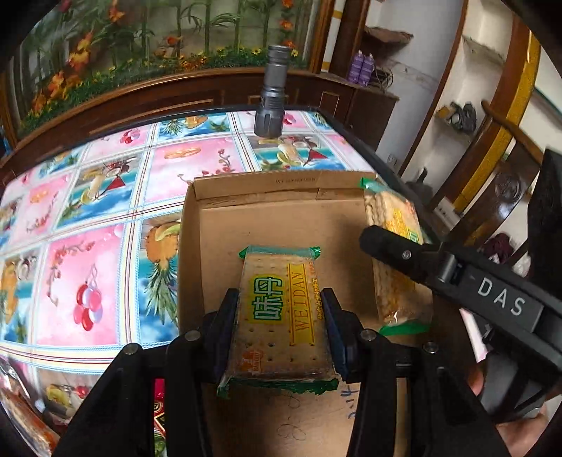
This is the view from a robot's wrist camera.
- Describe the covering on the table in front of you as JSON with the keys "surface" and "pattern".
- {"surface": "tablecloth", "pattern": "pink and blue squares with fruit pictures"}
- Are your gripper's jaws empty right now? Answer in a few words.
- No, they're not empty.
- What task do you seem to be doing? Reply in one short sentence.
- I seem to be moving a packaged snack into or out of a cardboard box.
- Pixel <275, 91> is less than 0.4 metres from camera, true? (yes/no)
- yes
